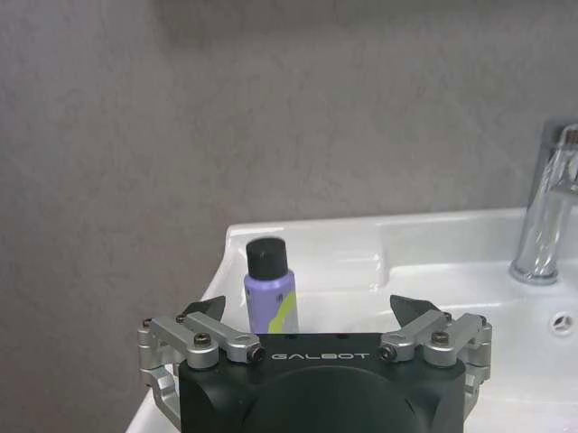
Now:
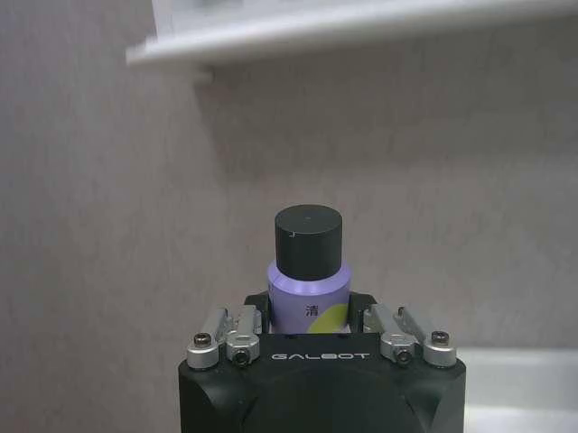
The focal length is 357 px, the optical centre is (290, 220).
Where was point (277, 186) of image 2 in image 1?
[221, 52]
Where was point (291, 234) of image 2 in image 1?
moved
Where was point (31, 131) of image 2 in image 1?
out of view
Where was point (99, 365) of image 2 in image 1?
[40, 264]
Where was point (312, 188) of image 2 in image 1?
[256, 54]
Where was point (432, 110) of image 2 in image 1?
out of view
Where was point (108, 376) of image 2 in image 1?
[51, 275]
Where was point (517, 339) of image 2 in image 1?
[448, 204]
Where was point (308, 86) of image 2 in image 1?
out of view
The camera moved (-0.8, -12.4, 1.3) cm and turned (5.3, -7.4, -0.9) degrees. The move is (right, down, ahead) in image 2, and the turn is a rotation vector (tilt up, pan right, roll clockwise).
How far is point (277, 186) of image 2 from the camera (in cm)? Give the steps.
Match in image 1: (221, 52)
Lens distortion: small
With the camera's turn undone = (221, 52) rotated by (-5.3, 7.4, 0.9) degrees = (272, 92)
Shift in y = 92 - 186 = -94 px
Pixels from centre = 92 - 220 = -128 px
Depth = (focal length × move down - pixels from centre × move ahead) / shift = (357 × (-12.4) - (-128) × 1.3) / (-94) = (-4426.8 - (-166.4)) / (-94) = -4260.4 / (-94) = 45.3 cm
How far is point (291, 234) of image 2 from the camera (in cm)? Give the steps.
Match in image 1: it moved, so can't triangulate
Estimated depth ≈ 17.4 cm
